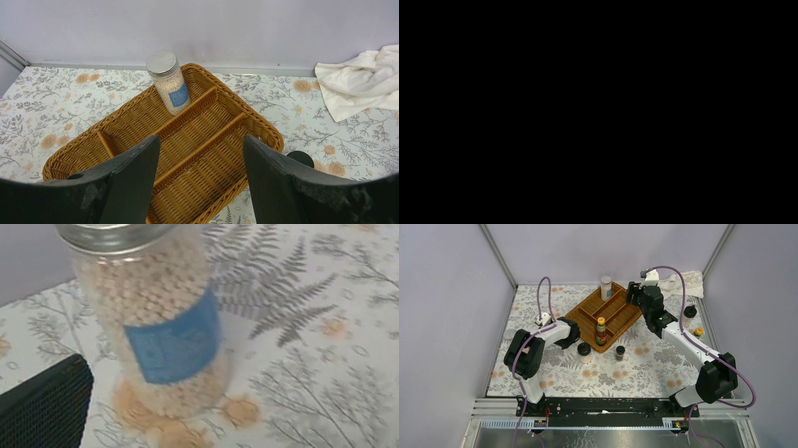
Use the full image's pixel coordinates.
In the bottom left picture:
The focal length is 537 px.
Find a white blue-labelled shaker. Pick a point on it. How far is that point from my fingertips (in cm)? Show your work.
Where the fingertips would meet: pixel (248, 373), depth ≈ 14.9 cm
White blue-labelled shaker: pixel (149, 294), depth ≈ 22.7 cm
Ahead = object depth − fingertip depth = 22.7 − 14.9 = 7.8 cm
Right of the fingertips ≈ -4.3 cm
Down from the fingertips ≈ -2.4 cm
Total distance = √(ahead² + right² + down²) = √(7.8² + (-4.3)² + (-2.4)²) = 9.2 cm
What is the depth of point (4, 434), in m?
0.100
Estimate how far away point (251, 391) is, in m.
0.319
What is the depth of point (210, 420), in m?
0.309
